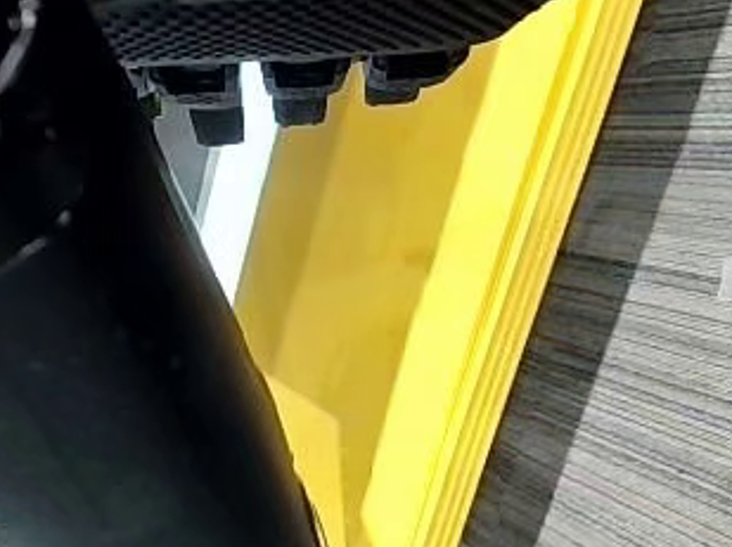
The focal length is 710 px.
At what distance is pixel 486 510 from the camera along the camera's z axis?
83.8cm

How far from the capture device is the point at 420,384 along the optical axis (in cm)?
68.6

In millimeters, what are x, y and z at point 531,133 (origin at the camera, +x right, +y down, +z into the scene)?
(134, -117, 641)

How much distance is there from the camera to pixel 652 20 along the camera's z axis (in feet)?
2.66

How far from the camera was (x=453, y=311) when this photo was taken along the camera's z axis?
2.203 ft

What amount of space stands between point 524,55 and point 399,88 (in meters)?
0.58

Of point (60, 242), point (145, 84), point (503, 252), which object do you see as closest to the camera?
point (60, 242)

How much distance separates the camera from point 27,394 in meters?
0.06

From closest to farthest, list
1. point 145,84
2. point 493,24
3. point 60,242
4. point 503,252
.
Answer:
point 60,242
point 493,24
point 145,84
point 503,252

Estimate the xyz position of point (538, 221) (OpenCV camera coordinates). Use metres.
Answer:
(0.141, -0.044, 0.643)

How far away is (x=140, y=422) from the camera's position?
0.06 metres

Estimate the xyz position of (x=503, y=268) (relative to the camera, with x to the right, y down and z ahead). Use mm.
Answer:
(114, -5, 644)

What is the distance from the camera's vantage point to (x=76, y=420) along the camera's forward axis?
2.42 inches

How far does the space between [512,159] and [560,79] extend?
0.07 metres

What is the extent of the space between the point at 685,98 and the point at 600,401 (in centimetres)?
30.3

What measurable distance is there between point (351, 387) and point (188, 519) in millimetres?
699

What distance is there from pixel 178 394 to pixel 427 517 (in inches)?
24.56

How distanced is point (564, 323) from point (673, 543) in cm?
23.5

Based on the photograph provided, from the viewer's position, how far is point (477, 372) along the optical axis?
643 mm

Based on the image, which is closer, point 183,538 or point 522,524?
point 183,538

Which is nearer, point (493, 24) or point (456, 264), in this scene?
point (493, 24)

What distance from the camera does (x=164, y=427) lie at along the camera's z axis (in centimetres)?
6.6

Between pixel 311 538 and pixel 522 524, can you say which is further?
pixel 522 524
